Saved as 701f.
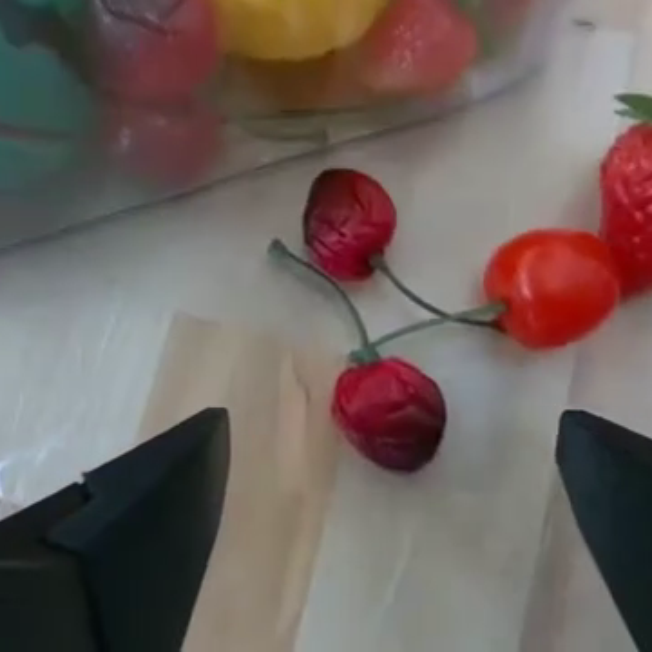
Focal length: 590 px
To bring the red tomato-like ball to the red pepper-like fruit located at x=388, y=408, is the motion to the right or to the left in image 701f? left
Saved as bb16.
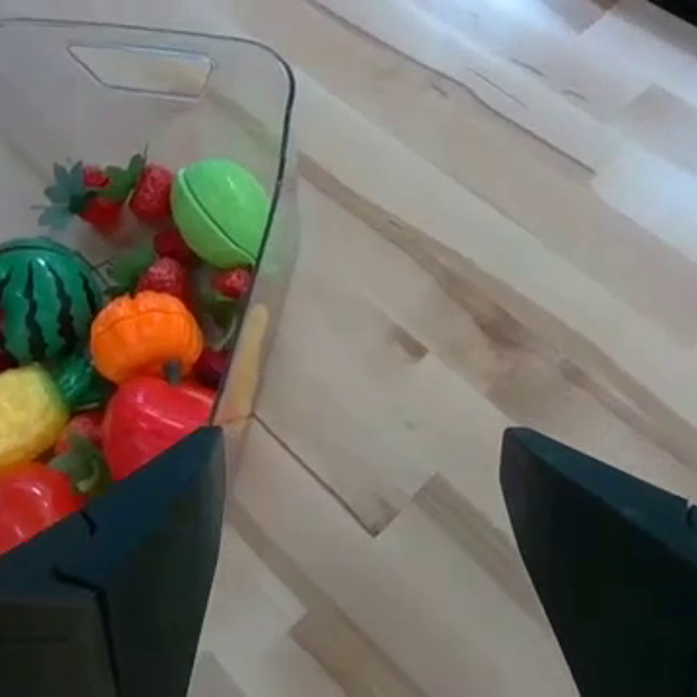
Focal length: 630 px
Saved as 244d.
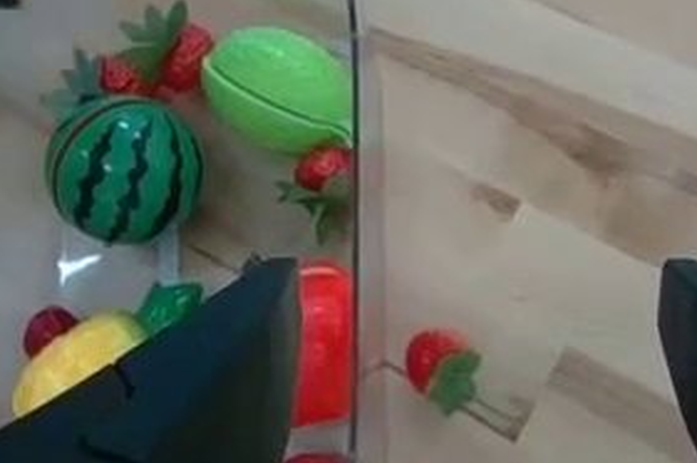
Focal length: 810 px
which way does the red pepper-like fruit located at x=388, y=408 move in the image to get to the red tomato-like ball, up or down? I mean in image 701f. up
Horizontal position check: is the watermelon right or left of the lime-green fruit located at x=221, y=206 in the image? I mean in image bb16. left
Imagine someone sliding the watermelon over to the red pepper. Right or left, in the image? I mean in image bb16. right
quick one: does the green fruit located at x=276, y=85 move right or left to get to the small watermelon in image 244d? left
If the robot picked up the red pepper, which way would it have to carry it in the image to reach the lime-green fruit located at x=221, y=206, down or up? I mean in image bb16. up
